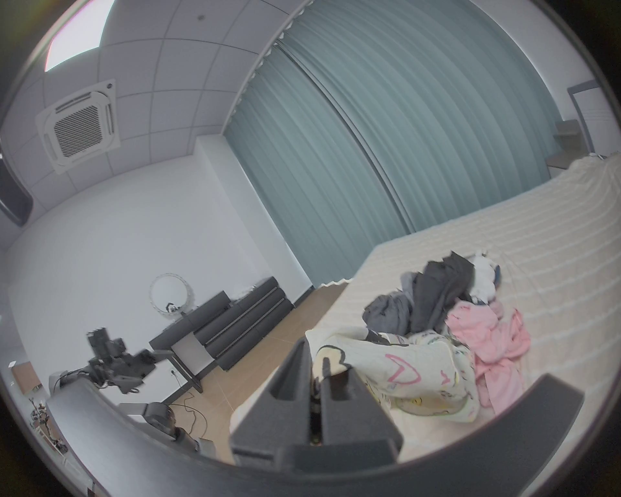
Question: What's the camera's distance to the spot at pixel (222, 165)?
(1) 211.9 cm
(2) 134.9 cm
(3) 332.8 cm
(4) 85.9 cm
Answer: 1

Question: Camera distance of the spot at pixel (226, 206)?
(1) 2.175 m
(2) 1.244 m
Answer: 1

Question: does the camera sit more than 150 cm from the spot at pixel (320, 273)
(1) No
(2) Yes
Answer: 2

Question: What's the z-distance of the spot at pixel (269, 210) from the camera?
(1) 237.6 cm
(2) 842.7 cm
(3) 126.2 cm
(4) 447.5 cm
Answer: 1

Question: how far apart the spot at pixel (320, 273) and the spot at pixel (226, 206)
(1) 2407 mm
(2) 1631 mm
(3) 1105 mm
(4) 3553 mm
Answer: 2

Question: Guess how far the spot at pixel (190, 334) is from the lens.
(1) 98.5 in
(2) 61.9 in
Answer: 2

